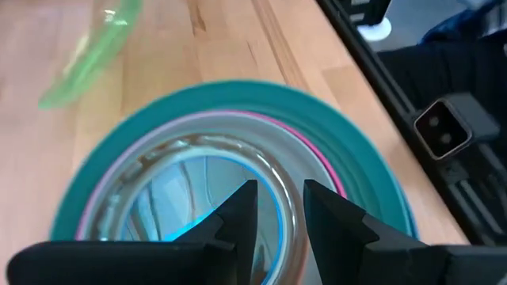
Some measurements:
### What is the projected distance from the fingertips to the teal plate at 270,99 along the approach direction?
15.3cm

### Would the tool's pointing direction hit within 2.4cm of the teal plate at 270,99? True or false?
true

